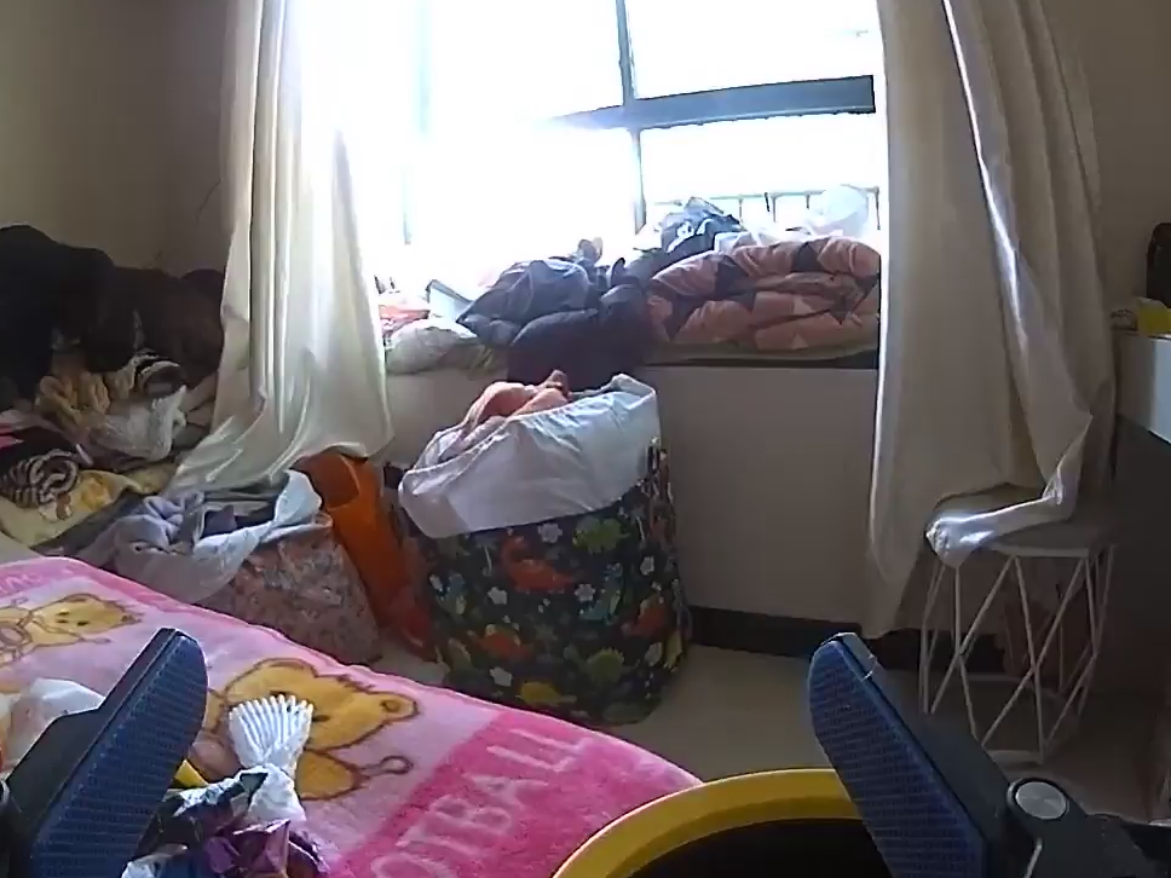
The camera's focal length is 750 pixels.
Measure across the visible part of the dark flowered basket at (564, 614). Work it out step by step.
Actual span: about 50.7 cm
Edge pixels: (433, 639), (678, 576)
Span in pixels = sqrt((678 - 433)^2 + (639 - 576)^2) = 253 px
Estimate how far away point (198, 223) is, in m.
2.391
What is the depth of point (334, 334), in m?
1.932
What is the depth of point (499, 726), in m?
0.478
